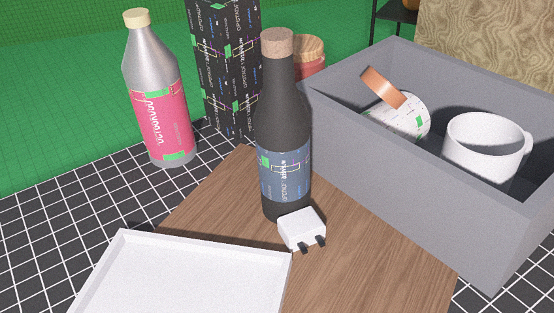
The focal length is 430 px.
**Roughly how far is the bottle located at (157, 93) from the charger located at (302, 229) in the actual scene? Use millimetres.**
244 millimetres

**In this photo, does the charger located at (302, 229) lie less than 300 millimetres from the point the shot was taken from? (yes/no)**
no

**The bottle located at (157, 93) closer than 200 millimetres to the lens? (yes/no)**
no

**I need to know: is the spot at pixel (487, 269) nearer the camera than the spot at pixel (193, 72) is? (yes/no)**
yes

